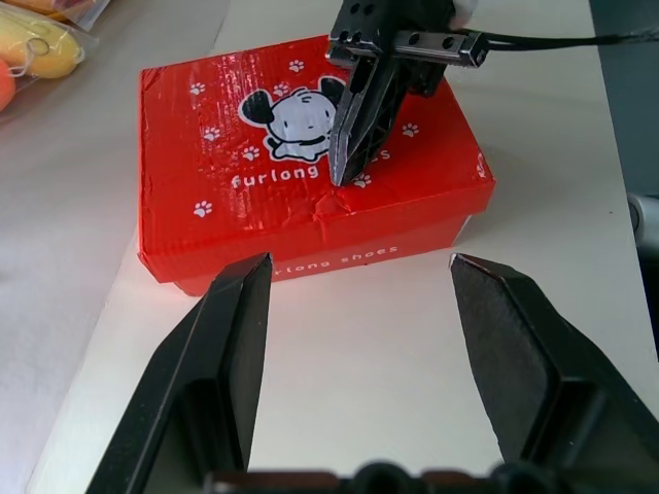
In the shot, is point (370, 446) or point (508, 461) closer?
point (508, 461)

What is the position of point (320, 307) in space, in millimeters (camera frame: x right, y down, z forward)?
(-5, 35, 239)

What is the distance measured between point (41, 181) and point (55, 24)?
146mm

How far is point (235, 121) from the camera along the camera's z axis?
9.20 inches

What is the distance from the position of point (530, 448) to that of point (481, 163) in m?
0.168

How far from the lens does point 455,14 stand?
0.642 ft

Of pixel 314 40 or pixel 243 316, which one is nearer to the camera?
pixel 243 316

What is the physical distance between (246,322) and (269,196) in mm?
144

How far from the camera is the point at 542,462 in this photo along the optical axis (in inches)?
2.60

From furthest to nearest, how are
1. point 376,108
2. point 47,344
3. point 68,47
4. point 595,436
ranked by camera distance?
point 68,47 → point 47,344 → point 376,108 → point 595,436

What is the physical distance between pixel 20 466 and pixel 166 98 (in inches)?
8.71

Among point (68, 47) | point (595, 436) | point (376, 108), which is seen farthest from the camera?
point (68, 47)

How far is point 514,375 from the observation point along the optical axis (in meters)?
0.071

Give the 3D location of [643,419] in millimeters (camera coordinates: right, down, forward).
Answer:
(44, 24, 56)

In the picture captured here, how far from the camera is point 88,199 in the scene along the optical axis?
0.960ft

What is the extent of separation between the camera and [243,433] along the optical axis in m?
0.070

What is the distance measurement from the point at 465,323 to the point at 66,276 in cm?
26.6

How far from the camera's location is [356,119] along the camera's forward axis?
0.192 m

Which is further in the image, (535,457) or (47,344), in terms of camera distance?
(47,344)

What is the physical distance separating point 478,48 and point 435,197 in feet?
0.227

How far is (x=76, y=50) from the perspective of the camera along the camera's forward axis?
343 millimetres

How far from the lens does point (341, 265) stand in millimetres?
242

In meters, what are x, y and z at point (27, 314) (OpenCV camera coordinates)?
(-0.190, 0.042, 0.250)
